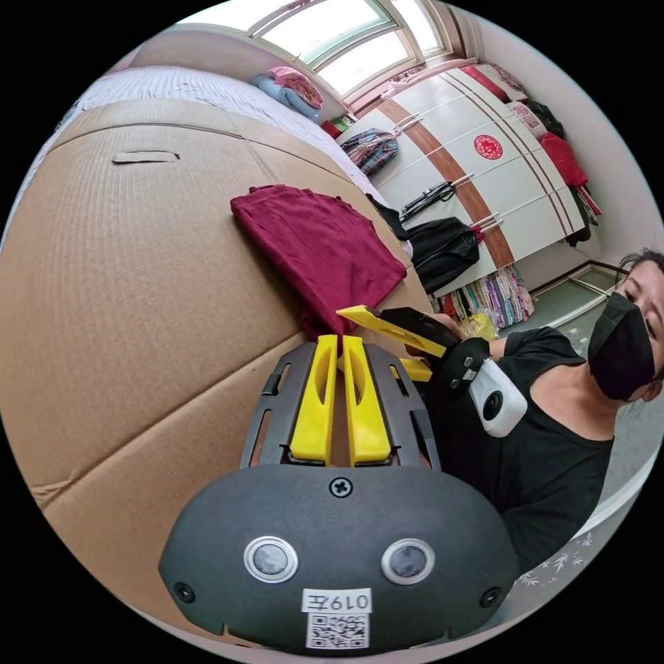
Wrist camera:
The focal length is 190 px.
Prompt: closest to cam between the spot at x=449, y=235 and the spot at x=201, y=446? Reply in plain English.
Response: The spot at x=201, y=446 is closer to the camera.

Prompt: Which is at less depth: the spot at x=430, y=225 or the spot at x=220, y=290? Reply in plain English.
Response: The nearer one is the spot at x=220, y=290.

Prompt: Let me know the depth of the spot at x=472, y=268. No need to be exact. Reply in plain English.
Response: That's 2931mm.

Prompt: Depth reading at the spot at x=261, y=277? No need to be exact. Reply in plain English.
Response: Approximately 340mm.

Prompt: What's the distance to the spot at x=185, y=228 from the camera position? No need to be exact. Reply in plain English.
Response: The camera is 245mm from the spot at x=185, y=228.

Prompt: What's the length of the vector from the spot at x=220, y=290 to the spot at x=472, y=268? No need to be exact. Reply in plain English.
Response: That's roughly 3961mm.

